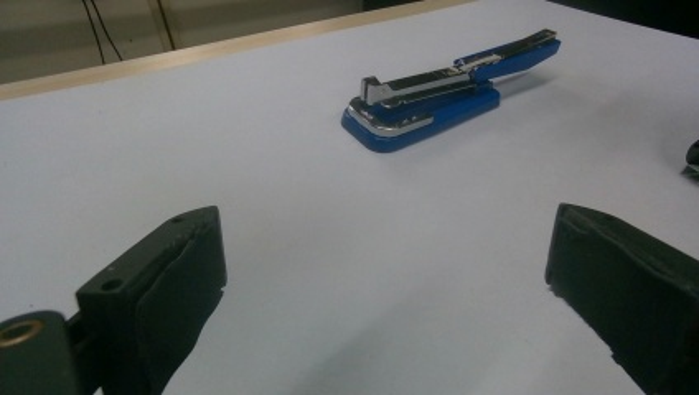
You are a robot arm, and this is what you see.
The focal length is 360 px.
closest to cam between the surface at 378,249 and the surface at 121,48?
The surface at 378,249.
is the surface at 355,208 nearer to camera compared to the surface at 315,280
No.
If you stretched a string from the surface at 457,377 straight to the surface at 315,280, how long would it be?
7.5 centimeters.
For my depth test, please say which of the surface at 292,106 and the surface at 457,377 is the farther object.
The surface at 292,106.
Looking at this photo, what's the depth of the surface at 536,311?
16.6 centimeters.
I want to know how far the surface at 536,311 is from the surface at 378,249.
8.0 centimeters.
